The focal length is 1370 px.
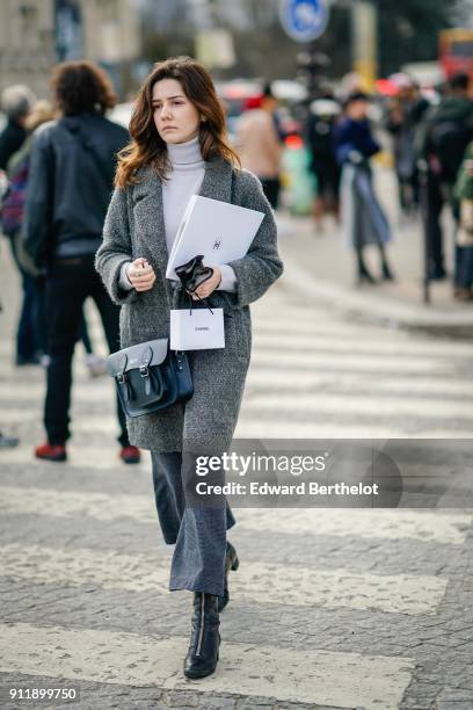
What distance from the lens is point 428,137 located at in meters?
12.7

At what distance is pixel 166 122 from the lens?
425 cm

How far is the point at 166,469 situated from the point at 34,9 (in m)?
46.8

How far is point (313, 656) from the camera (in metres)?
4.30

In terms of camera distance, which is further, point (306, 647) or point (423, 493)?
point (423, 493)

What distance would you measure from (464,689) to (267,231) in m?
1.53

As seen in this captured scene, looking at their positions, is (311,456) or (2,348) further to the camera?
(2,348)

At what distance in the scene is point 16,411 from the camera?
328 inches

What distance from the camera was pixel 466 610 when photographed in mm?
4676

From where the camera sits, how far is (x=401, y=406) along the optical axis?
823 cm

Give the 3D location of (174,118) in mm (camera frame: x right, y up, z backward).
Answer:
(-192, 729, -4238)

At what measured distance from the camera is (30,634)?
178 inches

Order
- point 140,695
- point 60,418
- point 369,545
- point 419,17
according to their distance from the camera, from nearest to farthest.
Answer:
point 140,695, point 369,545, point 60,418, point 419,17

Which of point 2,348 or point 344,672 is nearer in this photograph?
point 344,672

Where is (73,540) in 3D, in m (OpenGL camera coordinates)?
(-0.67, -0.76, -5.66)

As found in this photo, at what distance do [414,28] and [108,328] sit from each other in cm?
6576

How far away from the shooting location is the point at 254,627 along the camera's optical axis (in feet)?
15.0

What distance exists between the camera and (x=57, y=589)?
5.00m

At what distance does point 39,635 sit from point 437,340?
7.03 m

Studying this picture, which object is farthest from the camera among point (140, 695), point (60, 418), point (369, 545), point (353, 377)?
point (353, 377)

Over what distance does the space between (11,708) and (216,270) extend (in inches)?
55.7

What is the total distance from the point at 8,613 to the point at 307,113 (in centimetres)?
1710

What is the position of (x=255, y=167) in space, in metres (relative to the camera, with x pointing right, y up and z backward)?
(0.24, 2.30, -16.86)
